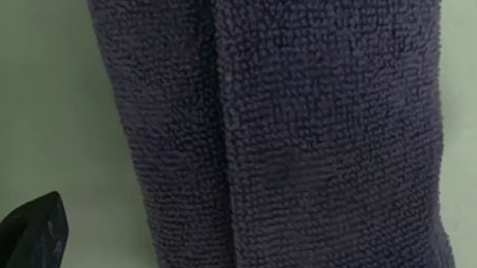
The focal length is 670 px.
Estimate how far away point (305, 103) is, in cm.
11.4
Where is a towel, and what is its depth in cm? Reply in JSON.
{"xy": [313, 165], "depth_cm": 11.8}
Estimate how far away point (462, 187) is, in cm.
16.6
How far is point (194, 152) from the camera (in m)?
0.121
